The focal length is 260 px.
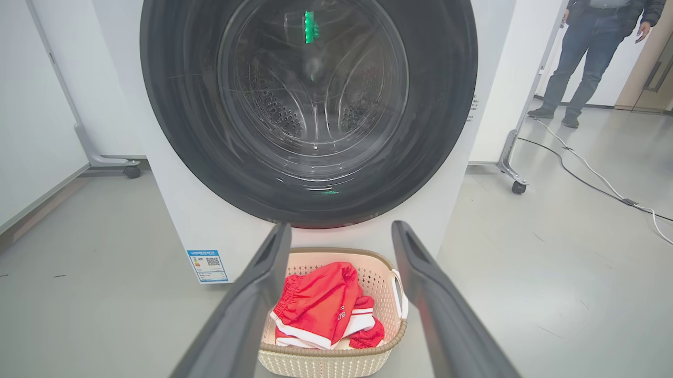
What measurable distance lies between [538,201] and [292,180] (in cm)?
95.7

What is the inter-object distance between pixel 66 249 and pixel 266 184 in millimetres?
694

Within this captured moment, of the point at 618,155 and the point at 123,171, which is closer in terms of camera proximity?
the point at 123,171

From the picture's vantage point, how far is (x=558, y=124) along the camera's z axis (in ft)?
5.70

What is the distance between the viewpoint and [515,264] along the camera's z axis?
26.78 inches

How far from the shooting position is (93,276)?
1.987ft

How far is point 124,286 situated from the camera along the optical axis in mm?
589

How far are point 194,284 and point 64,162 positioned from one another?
27.51 inches

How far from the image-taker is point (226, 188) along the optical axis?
1.378ft

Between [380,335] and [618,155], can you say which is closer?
[380,335]

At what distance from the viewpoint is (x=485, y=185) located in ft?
3.37

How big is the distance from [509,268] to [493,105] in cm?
61.1

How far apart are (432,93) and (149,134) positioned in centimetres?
44.2

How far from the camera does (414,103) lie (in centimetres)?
38.1

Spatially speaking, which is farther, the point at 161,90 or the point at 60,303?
the point at 60,303

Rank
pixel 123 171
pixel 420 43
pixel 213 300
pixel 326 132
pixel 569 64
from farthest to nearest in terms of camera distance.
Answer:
pixel 569 64
pixel 123 171
pixel 213 300
pixel 326 132
pixel 420 43

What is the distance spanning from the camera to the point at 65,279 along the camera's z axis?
1.936 feet

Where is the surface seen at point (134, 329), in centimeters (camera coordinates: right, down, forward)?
(-41.6, 26.2, 50.6)

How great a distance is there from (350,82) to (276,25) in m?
0.13

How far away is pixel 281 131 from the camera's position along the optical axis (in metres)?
0.43

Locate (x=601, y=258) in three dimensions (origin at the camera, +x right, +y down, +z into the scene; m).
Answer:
(0.744, 0.159, 0.695)

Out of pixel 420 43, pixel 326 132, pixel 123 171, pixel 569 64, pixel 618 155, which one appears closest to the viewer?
pixel 420 43

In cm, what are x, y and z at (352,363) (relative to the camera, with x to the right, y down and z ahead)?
(2.2, 24.2, 38.0)
